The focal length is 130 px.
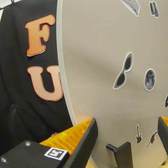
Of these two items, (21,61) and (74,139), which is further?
(21,61)

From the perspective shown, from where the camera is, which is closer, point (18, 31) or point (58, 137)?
point (58, 137)

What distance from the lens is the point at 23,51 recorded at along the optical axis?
842mm

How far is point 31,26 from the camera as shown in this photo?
78.3cm

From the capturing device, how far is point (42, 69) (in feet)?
2.74

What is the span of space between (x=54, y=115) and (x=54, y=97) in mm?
156

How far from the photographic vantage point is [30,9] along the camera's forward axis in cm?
76.4

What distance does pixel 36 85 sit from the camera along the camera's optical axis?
87.9 cm

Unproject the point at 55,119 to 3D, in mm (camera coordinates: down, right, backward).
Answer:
(291, -217, -922)

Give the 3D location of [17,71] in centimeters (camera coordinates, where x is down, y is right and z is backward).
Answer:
(-7.4, -50.1, -89.7)

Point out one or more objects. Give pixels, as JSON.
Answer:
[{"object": "shoe cabinet door", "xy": [103, 46]}]

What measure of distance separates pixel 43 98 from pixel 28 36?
0.48 m

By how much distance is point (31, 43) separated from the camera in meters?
0.81

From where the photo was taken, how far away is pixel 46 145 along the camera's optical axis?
10.4cm

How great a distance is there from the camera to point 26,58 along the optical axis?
85.1 cm

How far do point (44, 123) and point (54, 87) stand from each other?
0.35 m

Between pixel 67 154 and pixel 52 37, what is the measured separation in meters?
0.79
